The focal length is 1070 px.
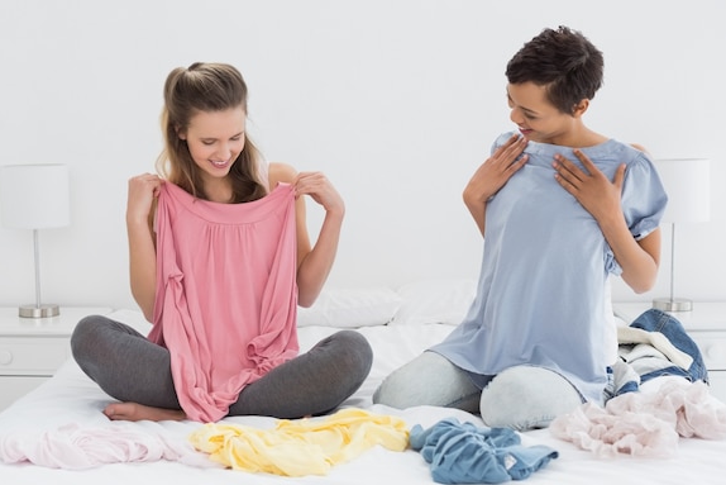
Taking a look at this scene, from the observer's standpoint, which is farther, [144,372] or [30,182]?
[30,182]

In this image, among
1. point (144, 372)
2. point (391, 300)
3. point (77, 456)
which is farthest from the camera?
point (391, 300)

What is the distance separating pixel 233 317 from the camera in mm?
2368

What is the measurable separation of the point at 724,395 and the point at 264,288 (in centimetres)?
166

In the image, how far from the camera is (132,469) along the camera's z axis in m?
1.81

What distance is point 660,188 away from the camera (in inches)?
90.1

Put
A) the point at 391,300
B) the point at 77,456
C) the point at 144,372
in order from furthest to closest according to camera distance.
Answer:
the point at 391,300
the point at 144,372
the point at 77,456

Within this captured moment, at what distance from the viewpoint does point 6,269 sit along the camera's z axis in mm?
3747

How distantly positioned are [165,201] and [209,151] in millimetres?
184

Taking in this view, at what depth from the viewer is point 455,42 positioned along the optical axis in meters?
3.63

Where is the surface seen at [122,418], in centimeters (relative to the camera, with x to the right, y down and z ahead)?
(-49, 36, 218)

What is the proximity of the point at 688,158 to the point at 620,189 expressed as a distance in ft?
4.63

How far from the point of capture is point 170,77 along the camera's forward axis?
7.64 ft

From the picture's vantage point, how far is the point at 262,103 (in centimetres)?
365

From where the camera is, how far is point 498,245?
2320 mm

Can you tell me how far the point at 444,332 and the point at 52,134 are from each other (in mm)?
1589

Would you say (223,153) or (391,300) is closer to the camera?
(223,153)

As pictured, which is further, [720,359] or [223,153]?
[720,359]

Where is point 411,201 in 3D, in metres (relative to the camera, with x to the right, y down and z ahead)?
(0.17, -0.14, 3.69)

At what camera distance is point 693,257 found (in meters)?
3.74

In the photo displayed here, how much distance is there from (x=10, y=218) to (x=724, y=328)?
2.28 metres

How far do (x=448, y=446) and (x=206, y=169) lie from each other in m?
0.88

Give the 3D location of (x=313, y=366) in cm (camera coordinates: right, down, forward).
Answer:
(-10, 25, 217)
